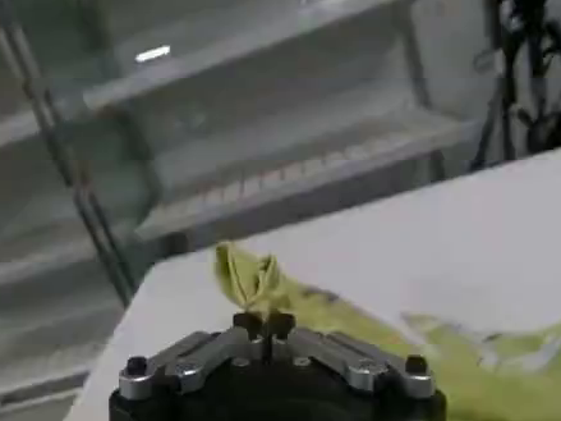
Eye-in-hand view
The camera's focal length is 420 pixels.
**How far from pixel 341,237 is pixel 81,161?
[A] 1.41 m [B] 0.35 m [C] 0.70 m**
C

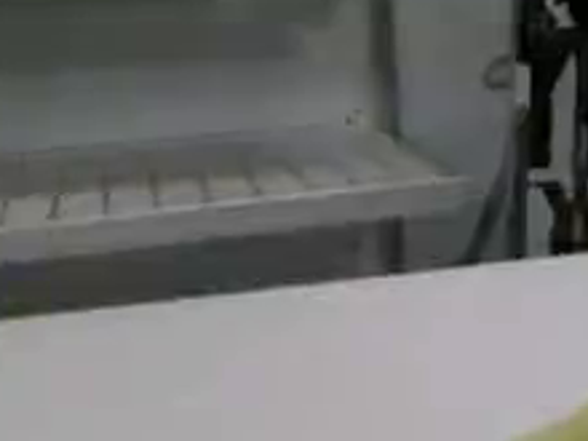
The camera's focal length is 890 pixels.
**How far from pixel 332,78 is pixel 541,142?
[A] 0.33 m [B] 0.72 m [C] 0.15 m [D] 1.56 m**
A

